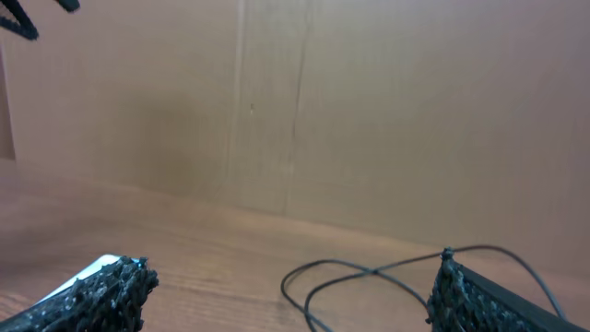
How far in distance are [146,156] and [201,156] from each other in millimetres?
155

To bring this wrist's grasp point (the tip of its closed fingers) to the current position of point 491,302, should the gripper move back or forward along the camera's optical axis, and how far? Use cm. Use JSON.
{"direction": "back", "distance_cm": 2.6}

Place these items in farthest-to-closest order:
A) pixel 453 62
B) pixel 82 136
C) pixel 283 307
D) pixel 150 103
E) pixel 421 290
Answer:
1. pixel 82 136
2. pixel 150 103
3. pixel 453 62
4. pixel 421 290
5. pixel 283 307

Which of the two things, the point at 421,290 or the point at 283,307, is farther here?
the point at 421,290

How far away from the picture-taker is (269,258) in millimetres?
512

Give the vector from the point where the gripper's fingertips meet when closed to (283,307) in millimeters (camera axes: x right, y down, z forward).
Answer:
(-12, 159, 309)

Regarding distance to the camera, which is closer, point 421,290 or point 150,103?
point 421,290

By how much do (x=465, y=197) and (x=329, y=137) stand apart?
28.8 cm

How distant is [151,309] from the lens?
0.38 m

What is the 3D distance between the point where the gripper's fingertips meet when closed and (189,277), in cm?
40.4

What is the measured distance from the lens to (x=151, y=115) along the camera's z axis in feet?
2.35

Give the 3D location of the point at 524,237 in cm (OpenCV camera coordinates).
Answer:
(44.2, 13.9, 56.4)

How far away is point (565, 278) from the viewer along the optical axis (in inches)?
21.09

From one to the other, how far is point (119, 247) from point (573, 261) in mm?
816

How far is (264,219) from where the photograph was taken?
25.76 inches

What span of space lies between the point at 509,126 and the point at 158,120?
2.413 ft

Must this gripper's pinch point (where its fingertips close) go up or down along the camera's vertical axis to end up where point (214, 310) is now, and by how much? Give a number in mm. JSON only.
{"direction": "down", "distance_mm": 155}

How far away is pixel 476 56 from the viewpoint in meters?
0.53

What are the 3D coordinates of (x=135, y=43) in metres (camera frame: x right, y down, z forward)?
(-0.364, -0.280, 0.688)

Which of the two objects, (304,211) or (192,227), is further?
(304,211)

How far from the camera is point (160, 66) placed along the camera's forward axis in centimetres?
68.5

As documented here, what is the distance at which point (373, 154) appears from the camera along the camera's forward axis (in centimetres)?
60.4

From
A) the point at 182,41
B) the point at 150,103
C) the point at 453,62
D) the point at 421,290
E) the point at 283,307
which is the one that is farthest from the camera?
the point at 150,103

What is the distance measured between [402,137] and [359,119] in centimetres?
9.1

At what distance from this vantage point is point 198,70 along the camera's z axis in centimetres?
66.3

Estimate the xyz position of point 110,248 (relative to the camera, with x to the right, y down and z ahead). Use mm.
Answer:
(-304, 140, 496)

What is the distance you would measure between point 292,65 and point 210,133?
0.24 meters
